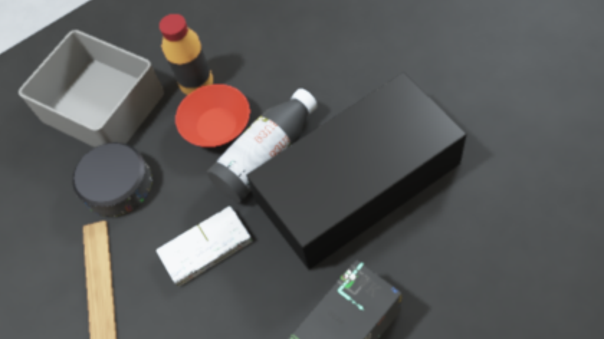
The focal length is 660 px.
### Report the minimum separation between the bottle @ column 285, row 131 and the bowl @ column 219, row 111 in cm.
0.7 cm

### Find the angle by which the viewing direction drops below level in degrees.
59°

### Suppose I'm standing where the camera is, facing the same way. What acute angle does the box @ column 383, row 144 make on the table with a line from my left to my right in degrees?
35°

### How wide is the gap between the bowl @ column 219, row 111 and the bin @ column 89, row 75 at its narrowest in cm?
4.7 cm

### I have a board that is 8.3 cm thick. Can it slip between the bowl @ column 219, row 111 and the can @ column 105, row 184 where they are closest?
Nope

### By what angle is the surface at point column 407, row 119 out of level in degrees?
0°

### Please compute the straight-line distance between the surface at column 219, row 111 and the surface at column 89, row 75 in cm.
19.3 cm

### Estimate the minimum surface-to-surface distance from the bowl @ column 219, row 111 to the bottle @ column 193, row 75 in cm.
1.4 cm

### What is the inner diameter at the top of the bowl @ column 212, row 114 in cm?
8.7 cm

